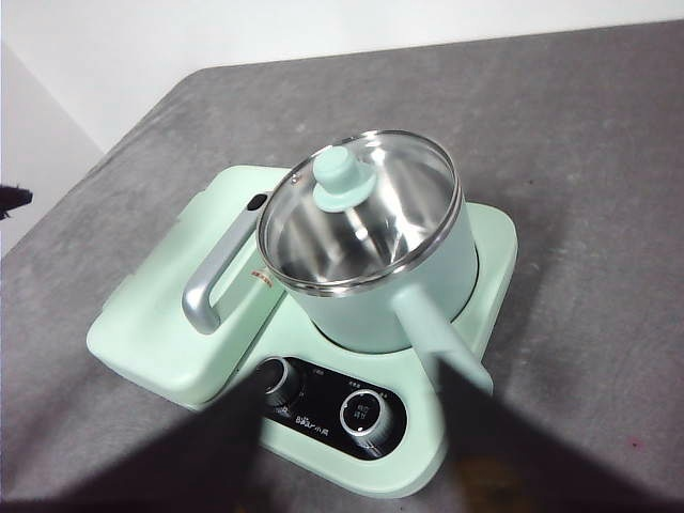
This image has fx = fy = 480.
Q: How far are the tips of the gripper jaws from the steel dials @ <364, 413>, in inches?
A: 8.5 inches
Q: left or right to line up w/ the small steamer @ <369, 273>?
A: right
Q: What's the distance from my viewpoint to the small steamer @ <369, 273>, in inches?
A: 12.2 inches
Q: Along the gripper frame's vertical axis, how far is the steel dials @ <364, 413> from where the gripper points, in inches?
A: down 5.7 inches
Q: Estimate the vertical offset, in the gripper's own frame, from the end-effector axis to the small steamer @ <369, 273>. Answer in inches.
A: down 2.0 inches
